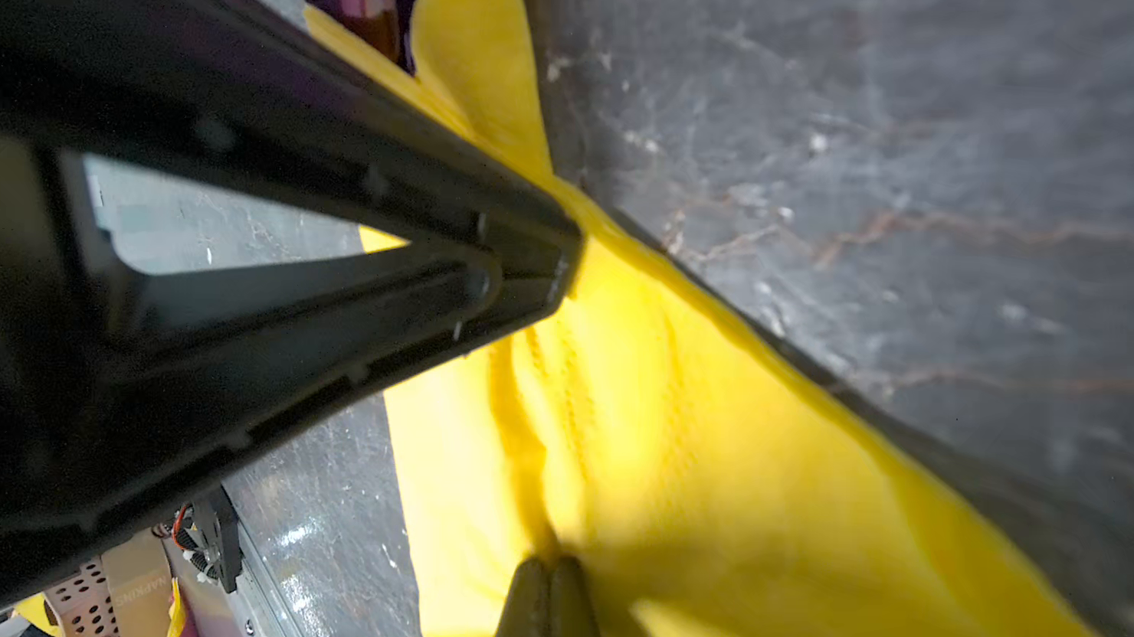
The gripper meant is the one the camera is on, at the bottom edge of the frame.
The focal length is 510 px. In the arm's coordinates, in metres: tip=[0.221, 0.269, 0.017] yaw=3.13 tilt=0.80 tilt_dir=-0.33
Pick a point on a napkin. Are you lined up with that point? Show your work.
Napkin: pixel (745, 500)
Going straight down, the gripper lands at: (571, 574)
Error right in the image ≈ 0.034 m
Error up in the image ≈ 0.032 m
Image right, in the arm's axes = (cos(yaw), sin(yaw)) = (cos(3.13), sin(3.13)) = (-1.000, 0.012)
Image up, in the arm's axes = (-sin(yaw), cos(yaw)) = (-0.012, -1.000)
Move = error right · image right + error up · image up = 0.034 · (-1.000, 0.012) + 0.032 · (-0.012, -1.000) = (-0.034, -0.032) m
Goal = tip + move = (0.221, 0.269) + (-0.034, -0.032) = (0.187, 0.237) m
Distance to move = √((-0.034)² + (-0.032)²) = 0.047 m
Lined up (within 0.02 m)? 0.047 ≥ 0.02, so no
